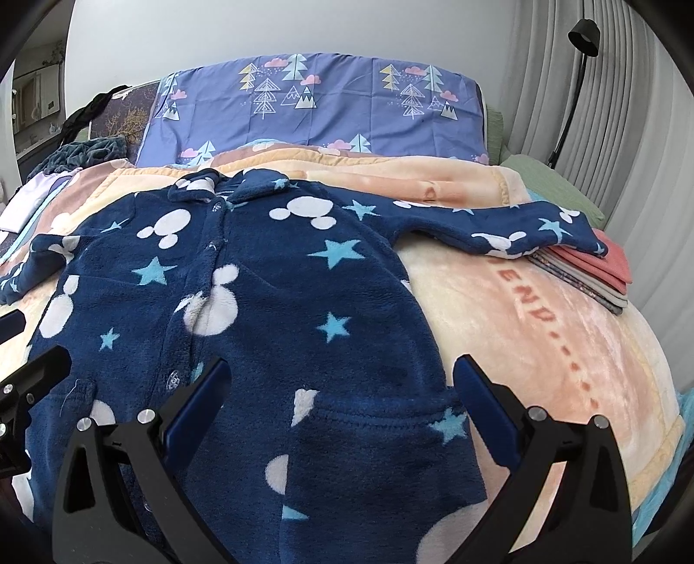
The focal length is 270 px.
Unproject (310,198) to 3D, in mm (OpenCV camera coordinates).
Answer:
(-47, -114, 353)

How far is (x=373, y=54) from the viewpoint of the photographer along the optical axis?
34.50 inches

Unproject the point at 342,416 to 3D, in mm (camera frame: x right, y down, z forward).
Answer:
(-1, 82, 150)

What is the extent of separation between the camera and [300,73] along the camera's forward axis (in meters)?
0.836

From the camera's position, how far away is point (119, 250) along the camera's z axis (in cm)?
24.6

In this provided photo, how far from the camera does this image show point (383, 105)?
91.1 cm

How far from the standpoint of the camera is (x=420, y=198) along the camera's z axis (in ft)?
1.841

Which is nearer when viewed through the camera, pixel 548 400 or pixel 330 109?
pixel 548 400

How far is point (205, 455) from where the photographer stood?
12.1 cm

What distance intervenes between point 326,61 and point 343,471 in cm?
124.3

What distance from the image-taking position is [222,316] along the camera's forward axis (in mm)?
198

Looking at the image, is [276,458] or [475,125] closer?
[276,458]

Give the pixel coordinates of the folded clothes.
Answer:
(603, 269)

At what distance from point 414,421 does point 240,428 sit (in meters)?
0.108

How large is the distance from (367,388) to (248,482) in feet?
0.326

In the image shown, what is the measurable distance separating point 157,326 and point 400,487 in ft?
0.701

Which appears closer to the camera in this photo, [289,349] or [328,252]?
[289,349]

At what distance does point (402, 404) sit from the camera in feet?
0.495
